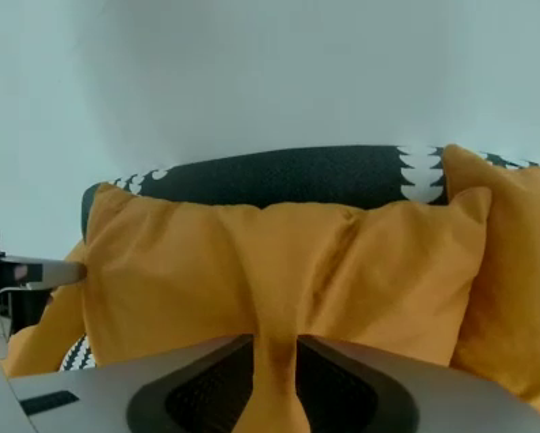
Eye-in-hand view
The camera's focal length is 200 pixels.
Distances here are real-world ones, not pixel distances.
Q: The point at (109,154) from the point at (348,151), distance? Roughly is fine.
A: 46 cm
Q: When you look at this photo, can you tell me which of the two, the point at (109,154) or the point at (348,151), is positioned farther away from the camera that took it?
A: The point at (109,154)
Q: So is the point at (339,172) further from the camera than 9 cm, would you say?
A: Yes
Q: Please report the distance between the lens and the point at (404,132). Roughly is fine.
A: 18 cm
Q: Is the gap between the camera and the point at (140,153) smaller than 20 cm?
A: No
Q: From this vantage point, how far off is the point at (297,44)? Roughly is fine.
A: 17 cm
